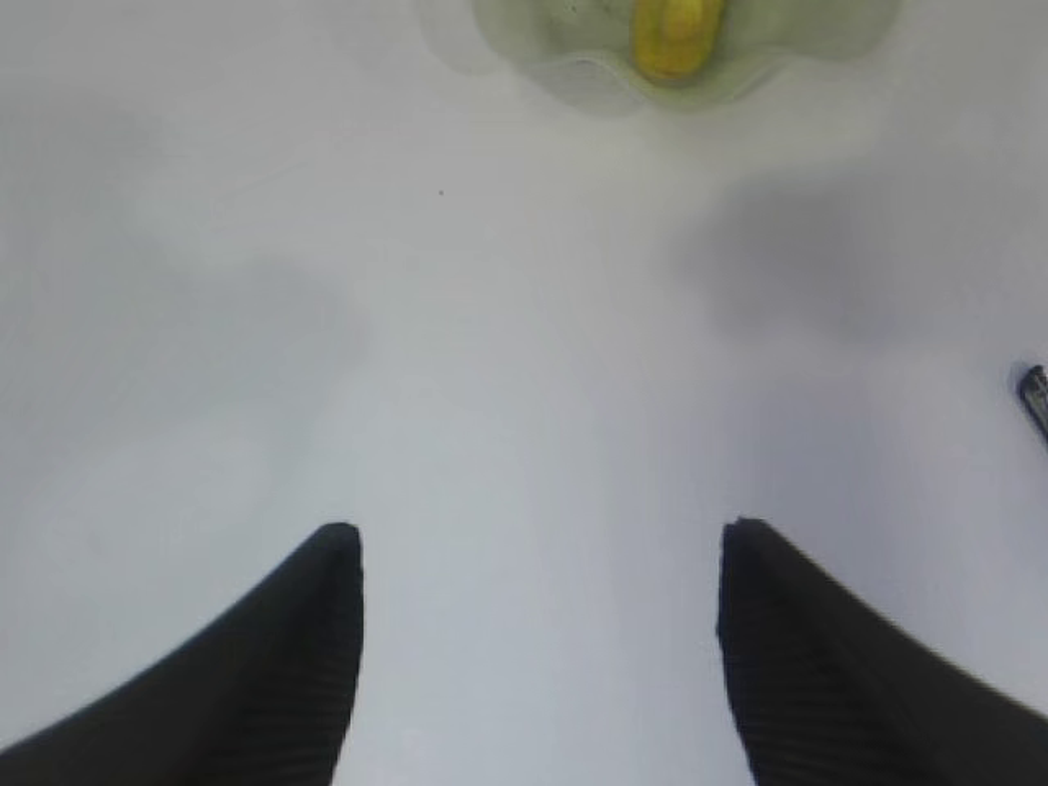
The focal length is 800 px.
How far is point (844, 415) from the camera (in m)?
0.339
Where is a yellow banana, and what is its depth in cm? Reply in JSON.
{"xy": [675, 31], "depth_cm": 28.6}
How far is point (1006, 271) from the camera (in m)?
0.343
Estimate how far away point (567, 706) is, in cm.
33.0
